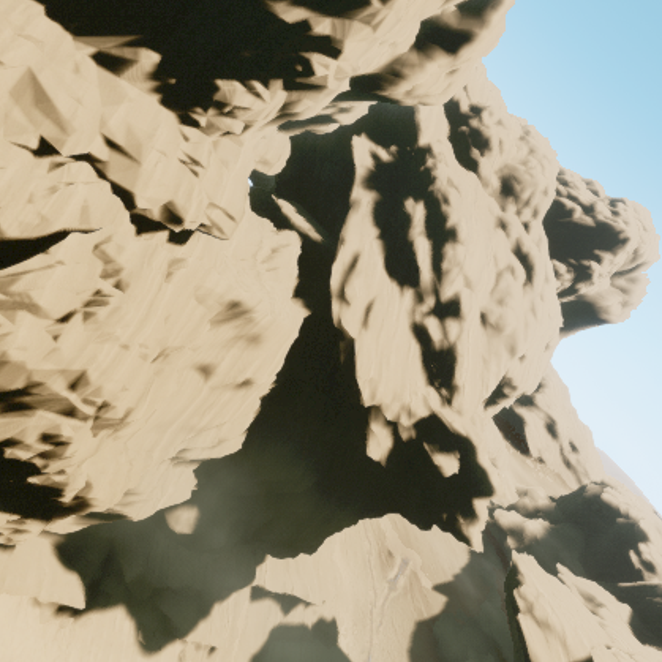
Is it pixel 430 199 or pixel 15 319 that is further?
pixel 430 199

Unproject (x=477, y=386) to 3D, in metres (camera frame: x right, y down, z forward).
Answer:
(10.95, 4.03, 36.43)

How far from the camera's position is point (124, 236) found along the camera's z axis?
1756 cm

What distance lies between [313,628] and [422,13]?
1811 inches

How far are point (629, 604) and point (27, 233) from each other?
224 feet

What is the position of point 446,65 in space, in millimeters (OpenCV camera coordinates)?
(6119, -14014, 25334)

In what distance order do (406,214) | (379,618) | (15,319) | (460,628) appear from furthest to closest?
(460,628) > (379,618) > (406,214) > (15,319)

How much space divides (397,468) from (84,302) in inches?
922

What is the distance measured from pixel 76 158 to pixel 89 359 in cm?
667

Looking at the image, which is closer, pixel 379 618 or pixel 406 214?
pixel 406 214

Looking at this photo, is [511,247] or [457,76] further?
[511,247]

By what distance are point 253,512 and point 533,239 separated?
107ft

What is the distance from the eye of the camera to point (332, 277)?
33521 mm

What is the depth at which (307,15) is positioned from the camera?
17918 mm

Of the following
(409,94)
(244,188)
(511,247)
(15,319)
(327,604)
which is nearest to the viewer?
(15,319)

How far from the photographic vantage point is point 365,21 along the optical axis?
18.6 m

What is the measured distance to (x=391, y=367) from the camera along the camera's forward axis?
3396cm

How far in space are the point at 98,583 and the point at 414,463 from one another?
64.2 feet

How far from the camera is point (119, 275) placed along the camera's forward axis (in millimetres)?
17451

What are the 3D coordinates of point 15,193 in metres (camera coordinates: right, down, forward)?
(-8.97, -4.02, 15.72)

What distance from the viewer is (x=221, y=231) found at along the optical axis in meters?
20.6

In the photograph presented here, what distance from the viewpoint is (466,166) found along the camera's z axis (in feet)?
146

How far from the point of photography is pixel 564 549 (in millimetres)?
67755
